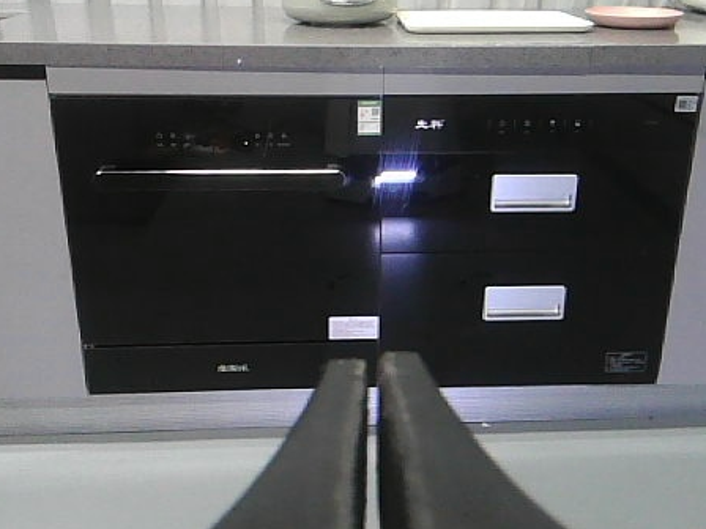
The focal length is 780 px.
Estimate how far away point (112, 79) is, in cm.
137.1
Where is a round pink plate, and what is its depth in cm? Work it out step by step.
Position in the image: (607, 16)
Opposite edges: (588, 17), (681, 17)
Span in the image = 681 - 588 = 93 px
Real span: about 18.2 cm
Depth = focal length * real span / span in the image = 780 * 18.2 / 93 = 152.6 cm
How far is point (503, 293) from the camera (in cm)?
157.2
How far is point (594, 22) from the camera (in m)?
1.645
